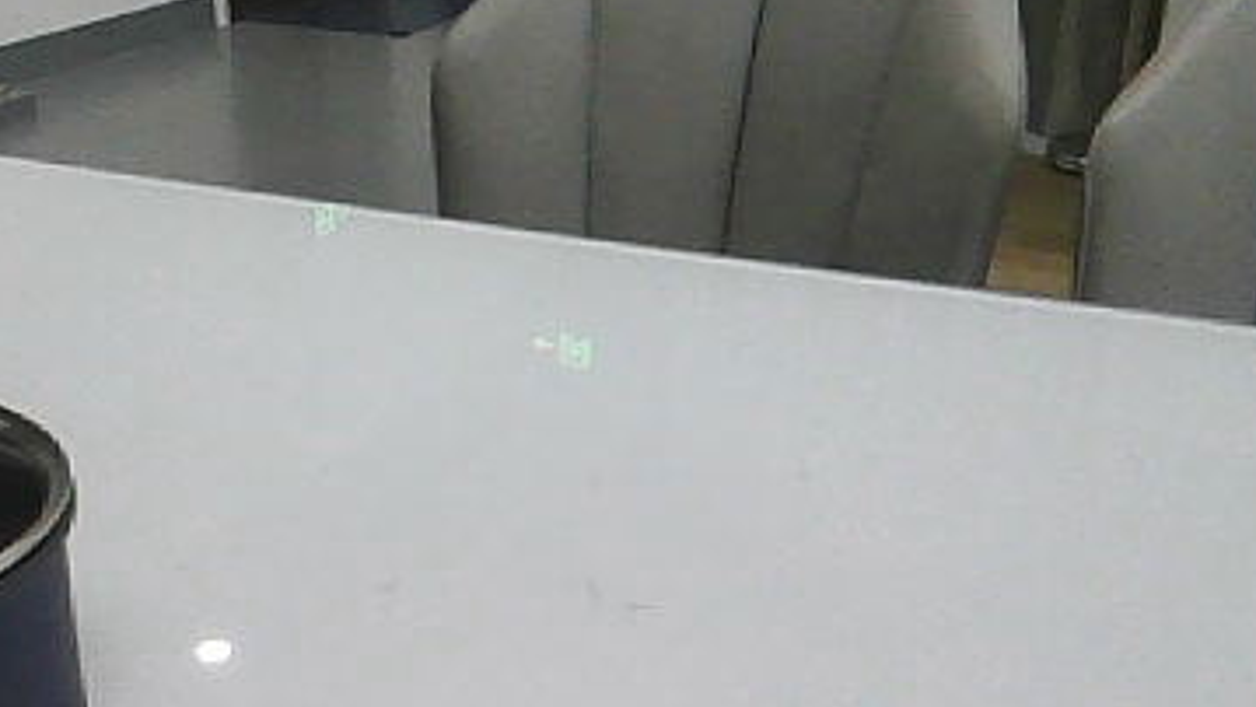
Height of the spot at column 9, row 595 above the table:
8.3 cm
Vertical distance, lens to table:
30.4 cm
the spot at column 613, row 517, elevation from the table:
0.0 cm
